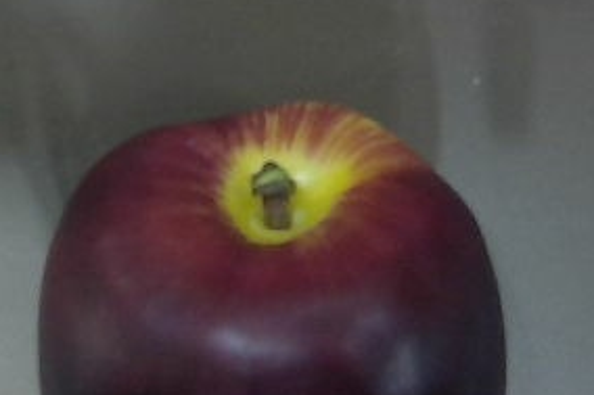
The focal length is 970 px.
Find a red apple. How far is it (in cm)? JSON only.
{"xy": [275, 329], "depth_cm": 13.0}
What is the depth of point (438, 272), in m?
0.14
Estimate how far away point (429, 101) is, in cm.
18.3
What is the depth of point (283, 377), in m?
0.13
